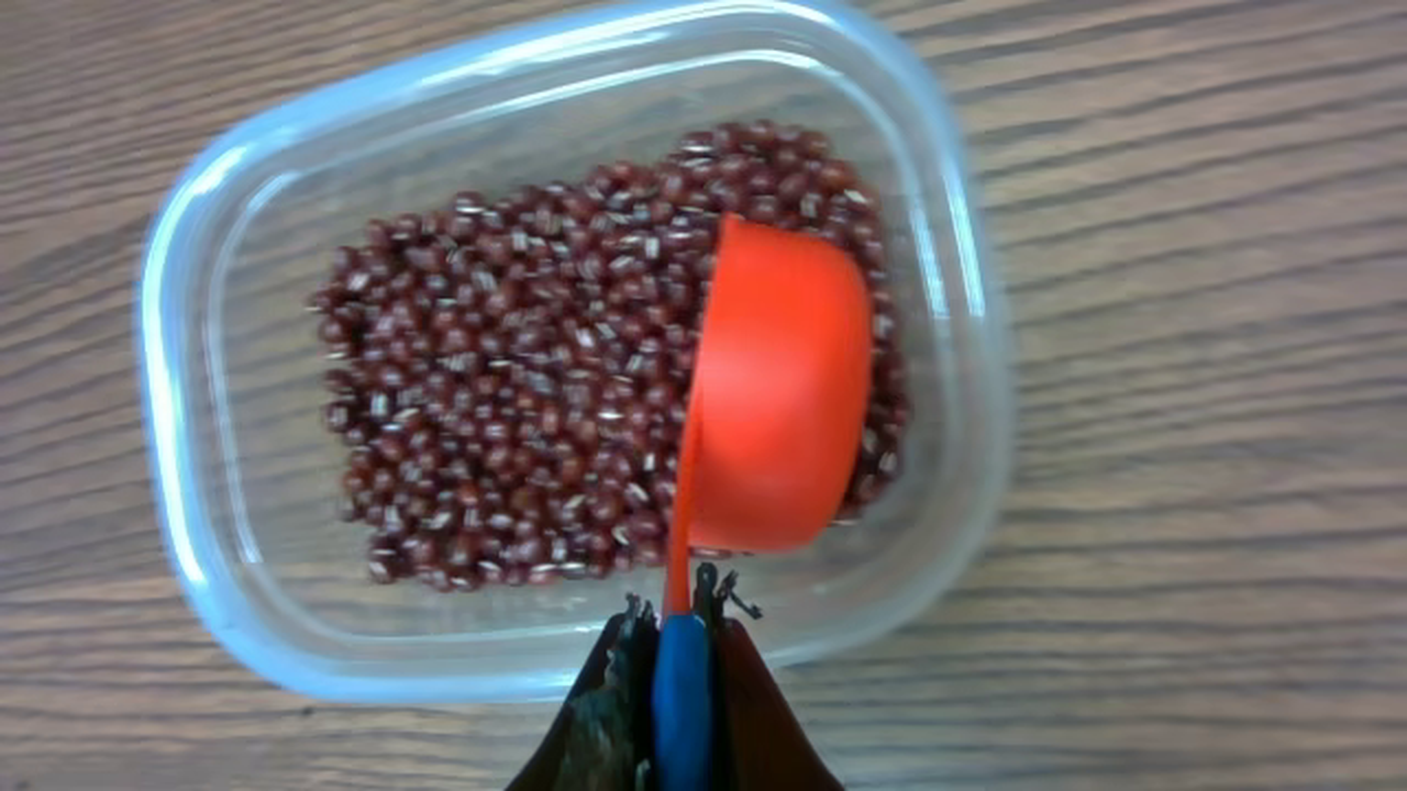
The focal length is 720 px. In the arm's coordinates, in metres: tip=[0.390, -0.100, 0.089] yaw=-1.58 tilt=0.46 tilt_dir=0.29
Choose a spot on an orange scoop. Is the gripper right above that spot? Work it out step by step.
Orange scoop: pixel (735, 513)
Where the gripper would land: (752, 528)
Gap right in the image: about 0.002 m
Gap up in the image: about 0.015 m
Image right, in the arm's axes = (cos(yaw), sin(yaw)) = (cos(-1.58), sin(-1.58)) = (-0.009, -1.000)
Image up, in the arm's axes = (-sin(yaw), cos(yaw)) = (1.000, -0.009)
Move = gap right * image right + gap up * image up = 0.002 * (-0.009, -1.000) + 0.015 * (1.000, -0.009) = (0.015, -0.002) m
New position = tip + move = (0.390, -0.100) + (0.015, -0.002) = (0.405, -0.102) m
Distance to move = sqrt(0.015^2 + (-0.002)^2) = 0.015 m
Lined up (within 0.02 m)? 0.015 < 0.02, so yes
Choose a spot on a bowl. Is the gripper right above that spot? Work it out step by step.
Bowl: pixel (515, 633)
Where the gripper would land: (752, 528)
Gap right in the image: about -0.067 m
Gap up in the image: about -0.032 m
Image right, in the arm's axes = (cos(yaw), sin(yaw)) = (cos(-1.58), sin(-1.58)) = (-0.009, -1.000)
Image up, in the arm's axes = (-sin(yaw), cos(yaw)) = (1.000, -0.009)
Move = gap right * image right + gap up * image up = -0.067 * (-0.009, -1.000) + (-0.032) * (1.000, -0.009) = (-0.031, 0.067) m
New position = tip + move = (0.390, -0.100) + (-0.031, 0.067) = (0.359, -0.033) m
Distance to move = sqrt((-0.031)^2 + 0.067^2) = 0.074 m
Lined up (within 0.02 m)? 0.074 >= 0.02, so no
